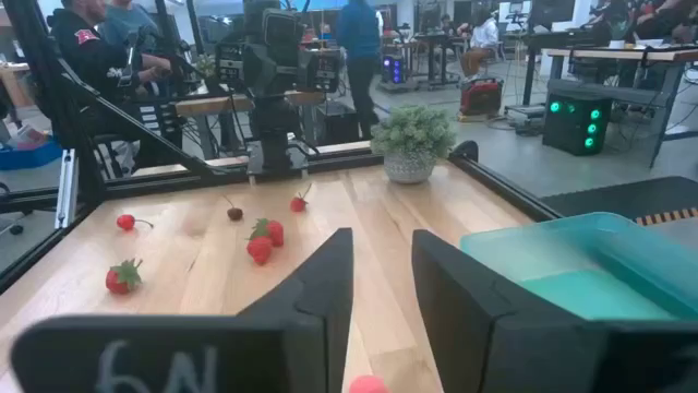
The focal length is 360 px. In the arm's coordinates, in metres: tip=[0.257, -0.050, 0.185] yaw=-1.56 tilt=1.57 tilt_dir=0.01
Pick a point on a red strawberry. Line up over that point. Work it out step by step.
Red strawberry: at (260, 243)
Spot straight below the gripper: below the image
Gap right in the image ≈ -0.136 m
Gap up in the image ≈ 0.309 m
Image right, in the arm's axes = (cos(yaw), sin(yaw)) = (cos(-1.56), sin(-1.56)) = (0.011, -1.000)
Image up, in the arm's axes = (-sin(yaw), cos(yaw)) = (1.000, 0.011)
Move = gap right · image right + gap up · image up = -0.136 · (0.011, -1.000) + 0.309 · (1.000, 0.011) = (0.308, 0.139) m
Target = tip + move = (0.257, -0.050) + (0.308, 0.139) = (0.565, 0.089) m
Distance to move = √(0.308² + 0.139²) = 0.338 m
Lined up already (within 0.02 m)? 0.338 ≥ 0.02, so no
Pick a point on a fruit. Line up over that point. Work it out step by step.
Fruit: at (122, 274)
Spot straight below the gripper: below the image
Gap right in the image ≈ -0.287 m
Gap up in the image ≈ 0.256 m
Image right, in the arm's axes = (cos(yaw), sin(yaw)) = (cos(-1.56), sin(-1.56)) = (0.011, -1.000)
Image up, in the arm's axes = (-sin(yaw), cos(yaw)) = (1.000, 0.011)
Move = gap right · image right + gap up · image up = -0.287 · (0.011, -1.000) + 0.256 · (1.000, 0.011) = (0.253, 0.290) m
Target = tip + move = (0.257, -0.050) + (0.253, 0.290) = (0.510, 0.240) m
Distance to move = √(0.253² + 0.290²) = 0.385 m
Lined up already (within 0.02 m)? 0.385 ≥ 0.02, so no
